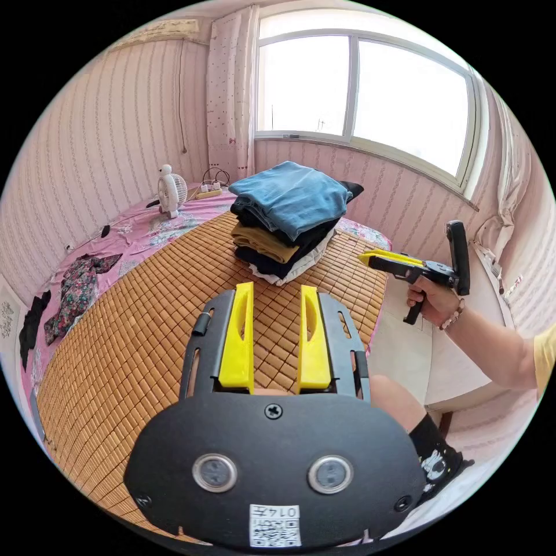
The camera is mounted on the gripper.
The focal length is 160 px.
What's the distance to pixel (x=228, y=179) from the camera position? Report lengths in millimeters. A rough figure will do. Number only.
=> 1597
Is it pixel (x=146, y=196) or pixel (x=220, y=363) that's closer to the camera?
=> pixel (x=220, y=363)
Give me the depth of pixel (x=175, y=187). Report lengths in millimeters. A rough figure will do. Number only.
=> 782
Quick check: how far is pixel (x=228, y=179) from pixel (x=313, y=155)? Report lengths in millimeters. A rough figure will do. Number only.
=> 982
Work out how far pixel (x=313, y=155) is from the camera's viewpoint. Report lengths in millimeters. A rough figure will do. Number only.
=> 1179
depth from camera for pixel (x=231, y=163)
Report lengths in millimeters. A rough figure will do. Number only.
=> 1478
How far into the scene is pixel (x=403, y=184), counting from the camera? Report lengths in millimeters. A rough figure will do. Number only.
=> 925
